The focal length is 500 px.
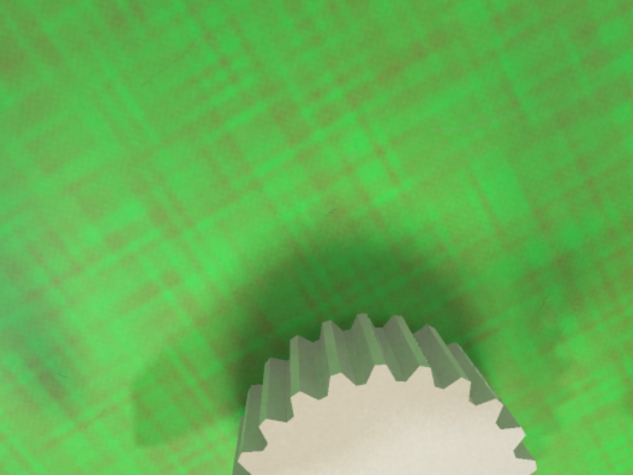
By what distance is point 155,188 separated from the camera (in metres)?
0.100

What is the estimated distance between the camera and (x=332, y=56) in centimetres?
9.6

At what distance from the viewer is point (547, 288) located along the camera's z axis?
110mm

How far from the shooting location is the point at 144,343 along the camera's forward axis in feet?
0.355

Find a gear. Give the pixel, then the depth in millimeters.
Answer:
[378,432], 90 millimeters

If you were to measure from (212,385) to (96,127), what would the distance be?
0.194 ft

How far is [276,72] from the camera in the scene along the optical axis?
9.6 centimetres

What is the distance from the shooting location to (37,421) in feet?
0.365

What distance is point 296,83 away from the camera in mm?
97

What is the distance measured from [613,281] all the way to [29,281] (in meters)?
0.124

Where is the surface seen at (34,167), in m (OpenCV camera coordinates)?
(-0.055, -0.014, 0.098)

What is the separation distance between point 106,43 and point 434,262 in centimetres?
7.8

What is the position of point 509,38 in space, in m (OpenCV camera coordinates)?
(0.038, -0.039, 0.097)

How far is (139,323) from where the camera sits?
0.351 feet
